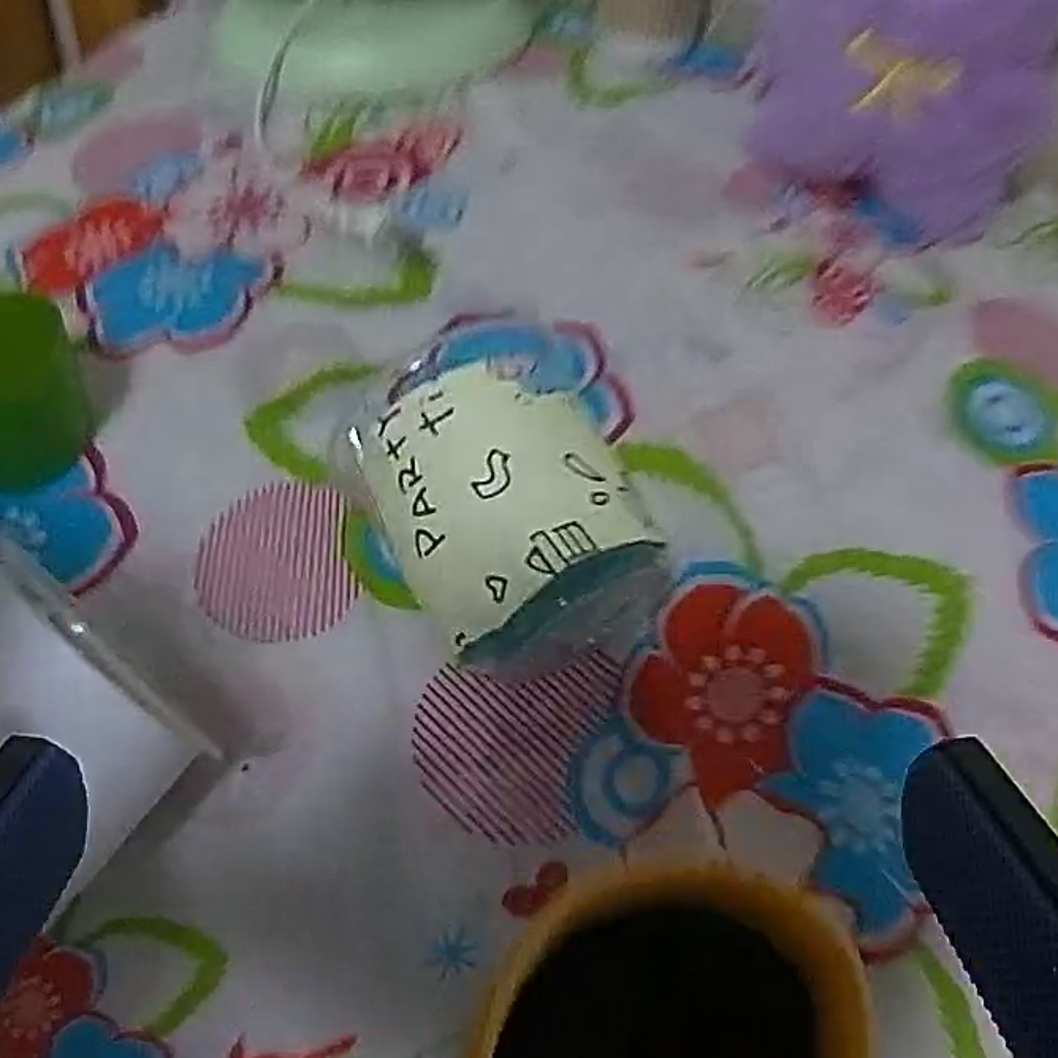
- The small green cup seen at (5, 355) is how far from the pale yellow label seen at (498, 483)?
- 18.1 centimeters
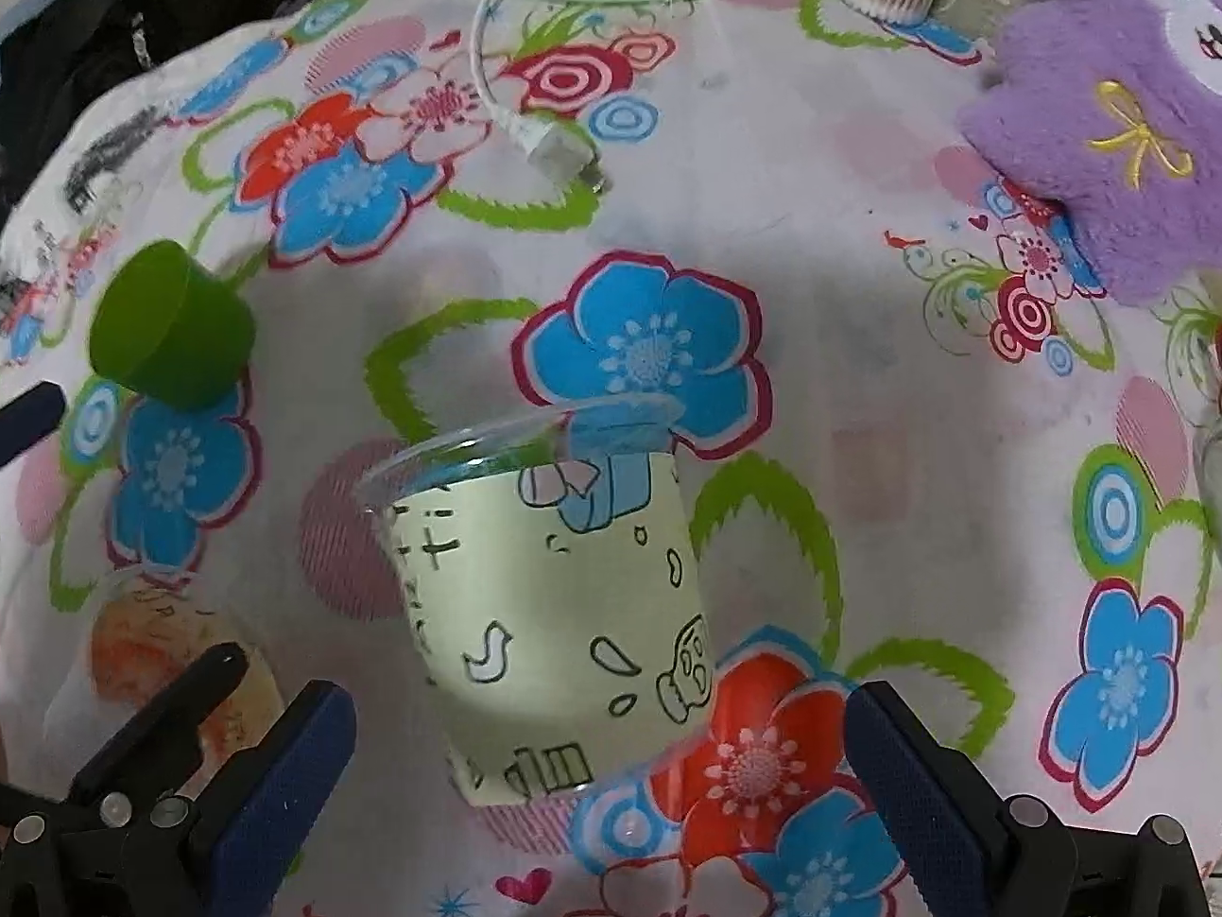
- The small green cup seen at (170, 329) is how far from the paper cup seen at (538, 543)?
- 14.4 centimeters
